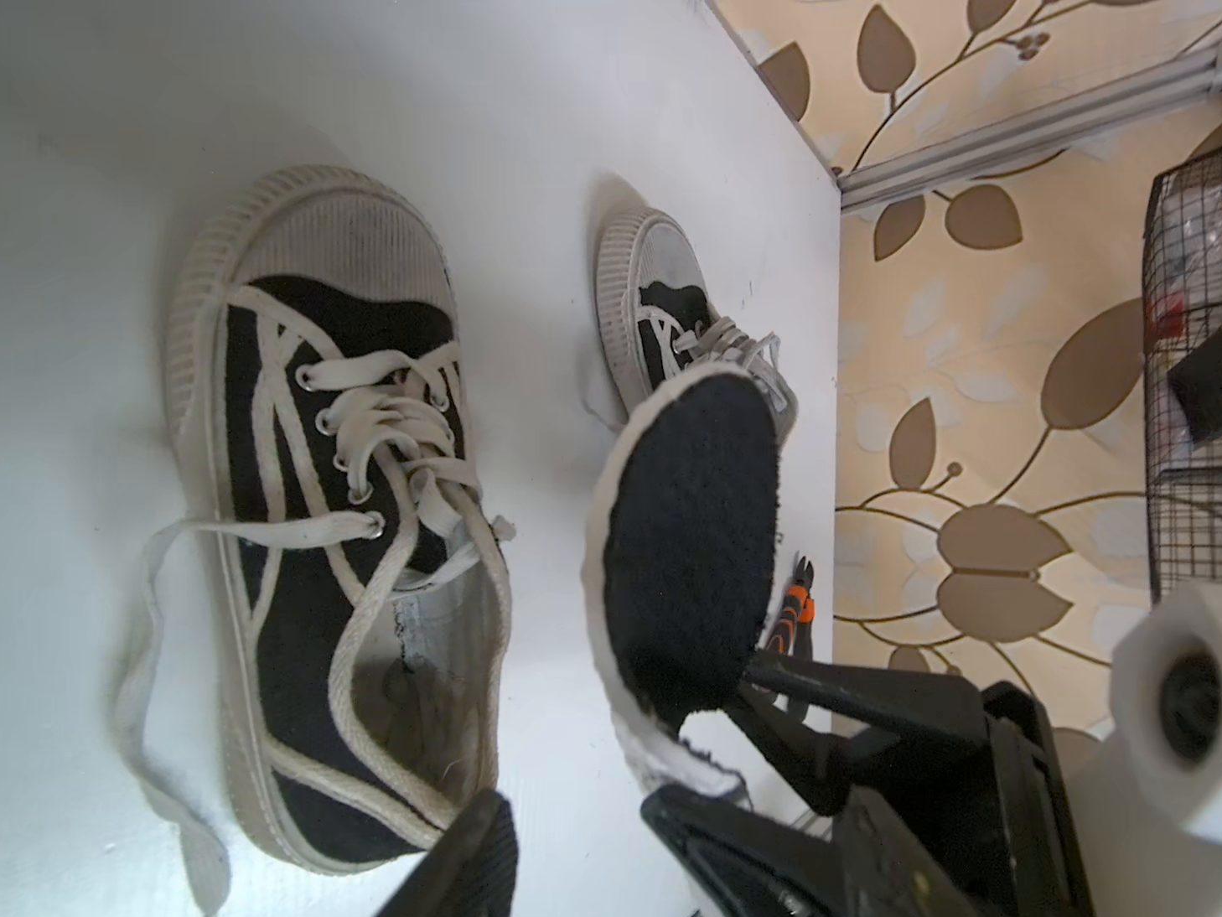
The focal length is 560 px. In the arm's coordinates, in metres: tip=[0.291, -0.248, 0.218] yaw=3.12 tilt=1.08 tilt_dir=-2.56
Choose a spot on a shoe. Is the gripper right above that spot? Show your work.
Shoe: at (339, 522)
Where the gripper would land: (291, 694)
Offset right in the picture ≈ 0.006 m
Offset up in the picture ≈ 0.049 m
Picture right, in the arm's axes = (cos(yaw), sin(yaw)) = (cos(3.12), sin(3.12)) = (-1.000, 0.022)
Picture up, in the arm's axes = (-sin(yaw), cos(yaw)) = (-0.022, -1.000)
Move = offset right × picture right + offset up × picture up = 0.006 × (-1.000, 0.022) + 0.049 × (-0.022, -1.000) = (-0.007, -0.049) m
New position = tip + move = (0.291, -0.248) + (-0.007, -0.049) = (0.284, -0.297) m
Length of the move = √((-0.007)² + (-0.049)²) = 0.049 m
Lined up (within 0.02 m)? 0.049 ≥ 0.02, so no
